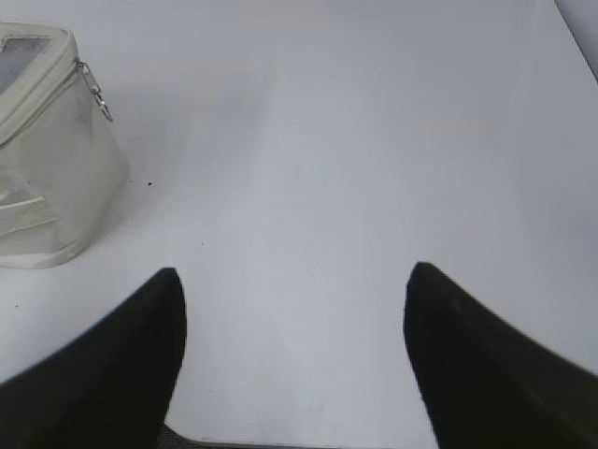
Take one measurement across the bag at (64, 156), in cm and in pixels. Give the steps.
True span ≈ 18.9 cm
Edges: (64, 30), (64, 262)
Span in pixels = 262 − 30 = 232 px
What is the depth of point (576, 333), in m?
0.34
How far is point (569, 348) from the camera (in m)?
0.34
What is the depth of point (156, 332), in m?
0.10
